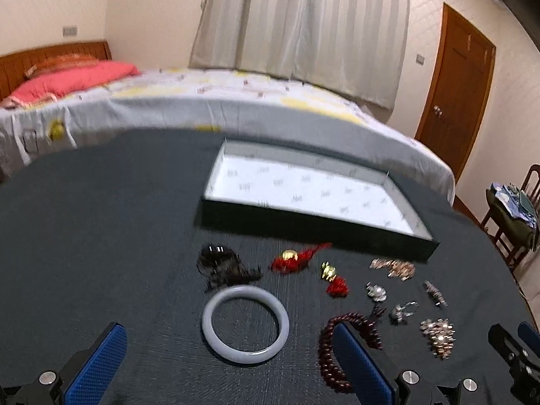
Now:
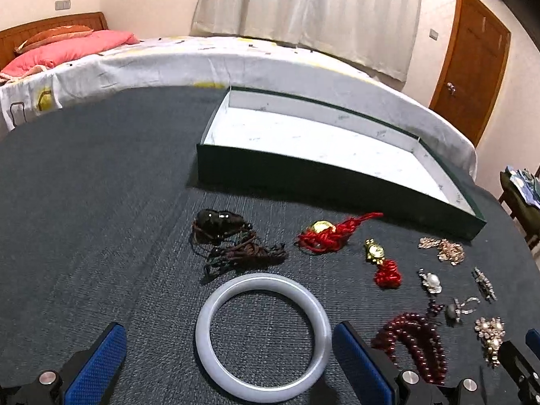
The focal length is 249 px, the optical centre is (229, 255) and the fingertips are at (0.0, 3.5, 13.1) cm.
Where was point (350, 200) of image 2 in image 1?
[315, 234]
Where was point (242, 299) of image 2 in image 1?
[231, 303]
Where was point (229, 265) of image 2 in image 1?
[223, 281]
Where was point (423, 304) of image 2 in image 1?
[367, 309]
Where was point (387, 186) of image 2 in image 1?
[341, 222]
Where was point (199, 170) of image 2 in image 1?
[202, 215]
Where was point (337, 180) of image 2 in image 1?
[305, 222]
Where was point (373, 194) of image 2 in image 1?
[334, 229]
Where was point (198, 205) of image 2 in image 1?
[202, 240]
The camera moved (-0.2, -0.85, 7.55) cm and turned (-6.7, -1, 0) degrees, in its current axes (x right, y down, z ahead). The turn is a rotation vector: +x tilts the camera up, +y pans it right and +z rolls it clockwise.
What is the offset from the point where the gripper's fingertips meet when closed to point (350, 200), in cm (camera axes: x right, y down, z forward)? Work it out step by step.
In image 1: (315, 234)
Lens distortion: too large to triangulate
Estimated depth: about 18.6 cm
Right of the camera: about 10.1 cm
Down from the camera: about -4.6 cm
Offset = (right, down, depth) - fingertips = (10.1, -4.6, 18.6) - (0.0, 3.5, 13.1) = (10.1, -8.1, 5.5) cm
Between the fingers? no
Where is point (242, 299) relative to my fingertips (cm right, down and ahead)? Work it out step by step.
In image 1: (231, 303)
Lens distortion: small
Without the rotation = (231, 303) rotated by (6.7, 1, 0) degrees = (235, 273)
Parallax in y = 273 - 299 = -26 px
Pixels from centre = 273 - 255 = 18 px
Depth = (focal length * move down - pixels from centre * move ahead) / parallax = (249 * (-0.85) - 18 * 7.55) / (-26) = (-211.65 - 135.9) / (-26) = -347.55 / (-26) = 13.4 cm
Right of the camera = (x - centre x) * depth / focal length = (242 - 229) * 13.4 / 249 = 0.7 cm
Down from the camera = (y - centre y) * depth / focal length = (299 - 255) * 13.4 / 249 = 2.4 cm
Offset = (right, down, depth) - fingertips = (0.7, 2.4, 13.4) - (0.0, 3.5, 13.1) = (0.7, -1.1, 0.3) cm
Between the fingers? maybe
